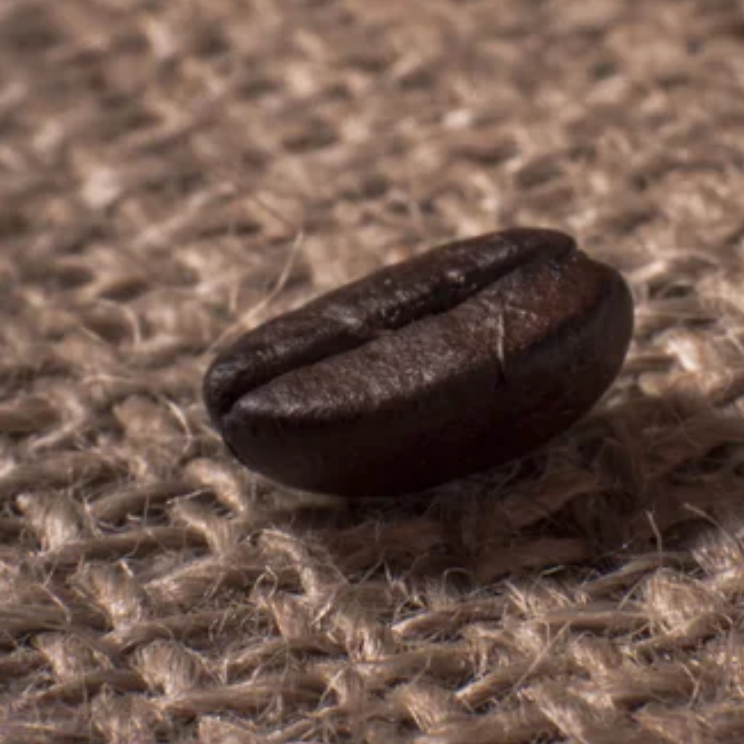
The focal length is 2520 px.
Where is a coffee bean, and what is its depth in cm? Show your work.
Pixel: (424, 367)
Edge pixels: (223, 431), (630, 298)
Size in the image = sqrt((630 - 223)^2 + (431 - 298)^2) = 428 px
True size ≈ 1.1 cm
Distance from the camera = focal length * true size / size in the image = 2520 * 1.1 / 428 = 6.5 cm
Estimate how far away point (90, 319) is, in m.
0.074
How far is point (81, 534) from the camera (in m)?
0.066
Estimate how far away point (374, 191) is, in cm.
7.8
